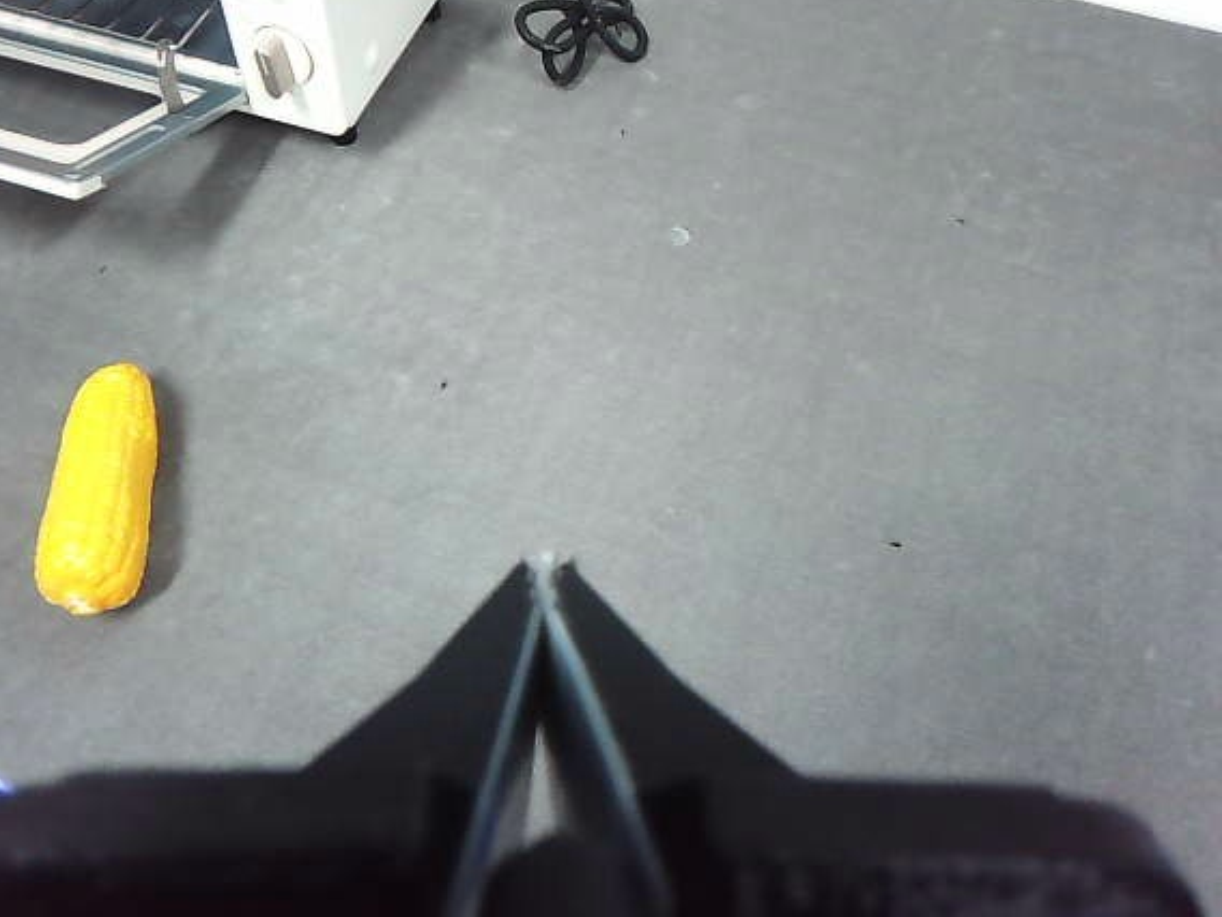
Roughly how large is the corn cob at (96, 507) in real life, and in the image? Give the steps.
True size ~ 12.3 cm
Endpoints: (84, 615), (112, 367)
Size in pixels = sqrt((112 - 84)**2 + (615 - 367)**2) = 250 px
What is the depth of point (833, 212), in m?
0.620
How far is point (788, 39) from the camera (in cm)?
72.1
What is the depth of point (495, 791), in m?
0.085
